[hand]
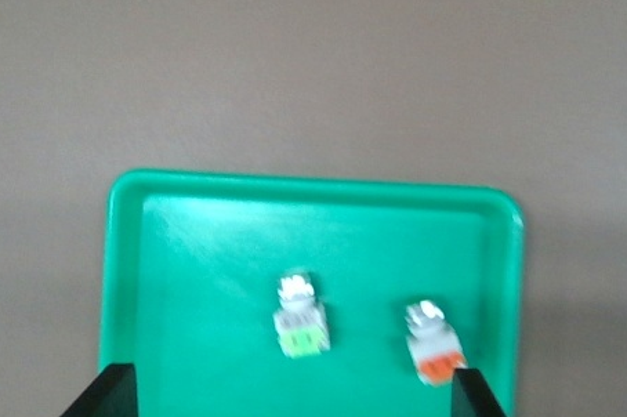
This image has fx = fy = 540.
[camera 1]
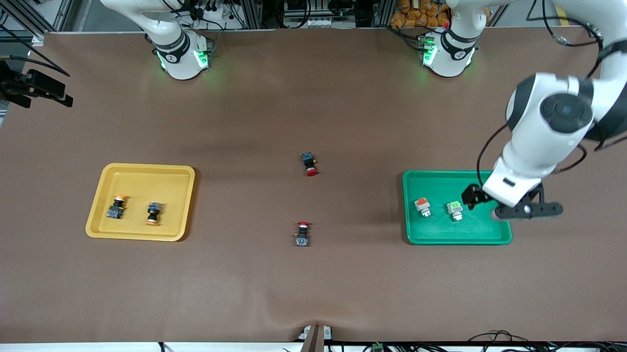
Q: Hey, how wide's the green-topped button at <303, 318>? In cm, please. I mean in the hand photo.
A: about 4.1 cm
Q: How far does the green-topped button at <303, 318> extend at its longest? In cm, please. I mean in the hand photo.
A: about 6.4 cm
